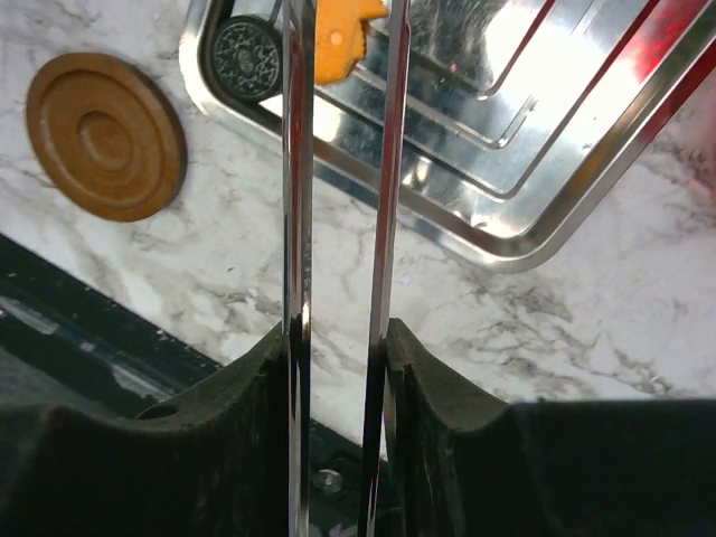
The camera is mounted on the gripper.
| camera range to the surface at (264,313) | 13.6 inches |
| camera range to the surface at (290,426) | 4.6 inches |
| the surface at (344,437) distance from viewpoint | 15.5 inches |
